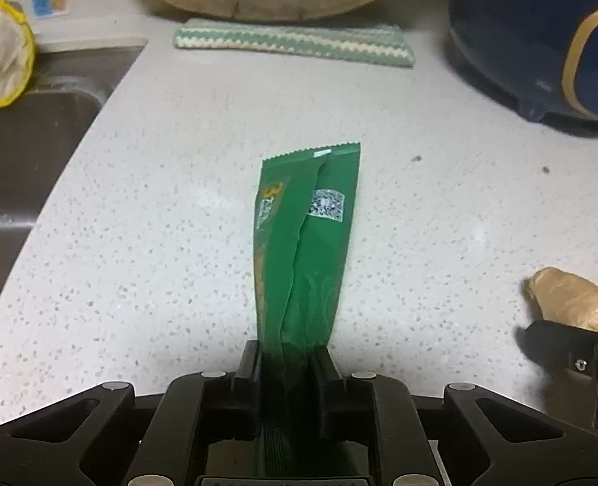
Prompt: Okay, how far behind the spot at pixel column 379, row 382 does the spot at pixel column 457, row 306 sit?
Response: by 11.7 centimeters

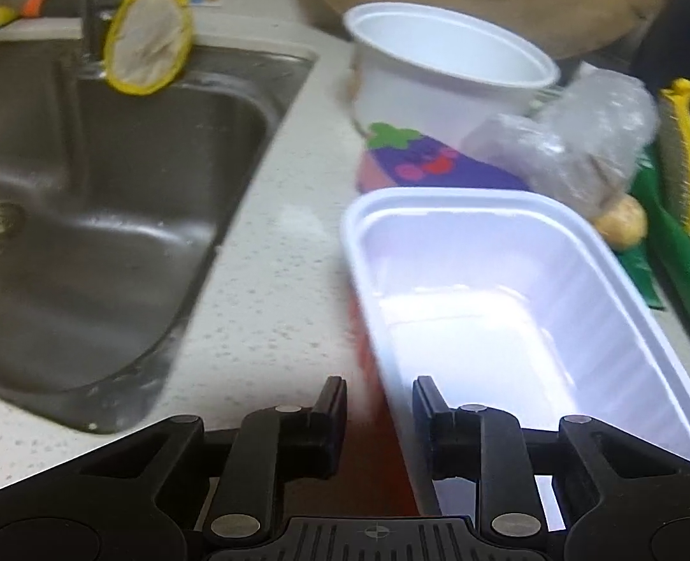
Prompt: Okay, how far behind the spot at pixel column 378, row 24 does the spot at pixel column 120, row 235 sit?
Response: by 19.5 centimeters

